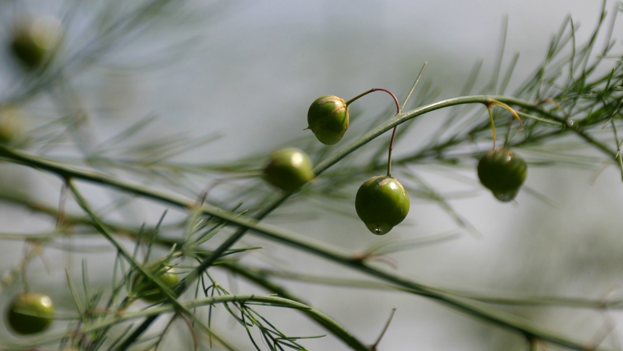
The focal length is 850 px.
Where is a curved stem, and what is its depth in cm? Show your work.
Pixel: (396, 114)
Opposite edges: (384, 89), (390, 175)
Size in the image = sqrt((390 - 384)^2 + (175 - 89)^2) = 86 px
Physical size ≈ 1.1 cm
Distance from the camera = focal length * physical size / size in the image = 850 * 1.1 / 86 = 10.9 cm
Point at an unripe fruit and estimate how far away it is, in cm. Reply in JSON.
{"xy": [381, 204], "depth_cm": 11.5}
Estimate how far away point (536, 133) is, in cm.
15.1
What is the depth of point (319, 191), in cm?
17.0
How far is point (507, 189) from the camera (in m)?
0.128
